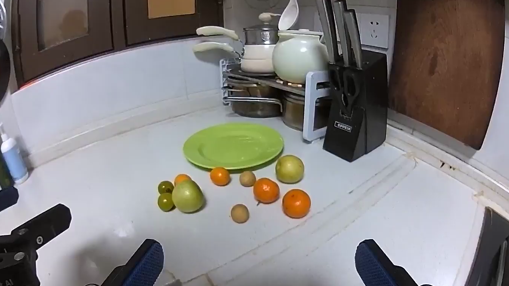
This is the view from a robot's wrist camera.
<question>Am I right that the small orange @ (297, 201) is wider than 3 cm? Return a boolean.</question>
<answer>true</answer>
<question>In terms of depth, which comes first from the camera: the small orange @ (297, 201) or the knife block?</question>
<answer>the small orange</answer>
